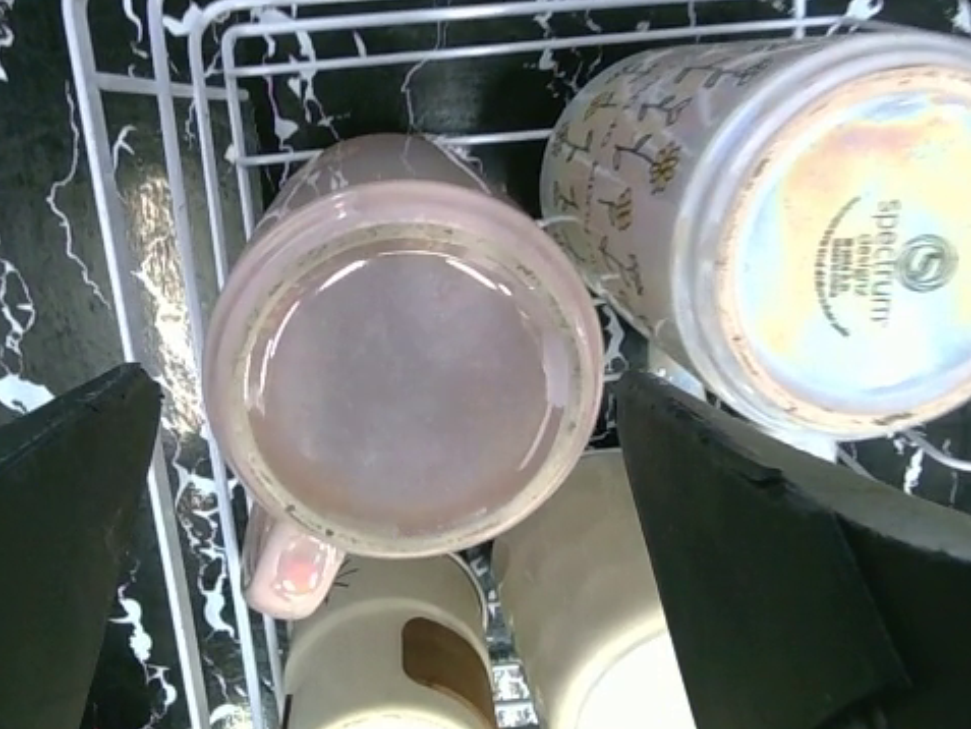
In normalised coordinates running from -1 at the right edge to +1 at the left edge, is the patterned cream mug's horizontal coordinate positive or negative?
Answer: negative
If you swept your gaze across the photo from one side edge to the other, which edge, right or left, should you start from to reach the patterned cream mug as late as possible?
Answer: left
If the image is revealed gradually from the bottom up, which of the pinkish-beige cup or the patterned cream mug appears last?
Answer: the patterned cream mug
